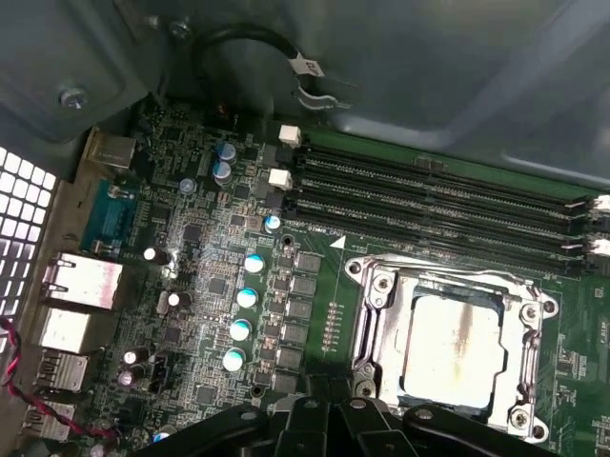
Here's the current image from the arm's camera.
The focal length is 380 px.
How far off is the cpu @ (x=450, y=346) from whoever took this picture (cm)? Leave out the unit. 16.4
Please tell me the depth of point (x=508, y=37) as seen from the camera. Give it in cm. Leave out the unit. 11.2
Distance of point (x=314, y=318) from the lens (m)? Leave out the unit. 0.170
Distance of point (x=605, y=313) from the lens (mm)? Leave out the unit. 180
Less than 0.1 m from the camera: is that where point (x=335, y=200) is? no
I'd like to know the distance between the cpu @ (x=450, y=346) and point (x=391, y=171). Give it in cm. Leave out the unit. 8.4
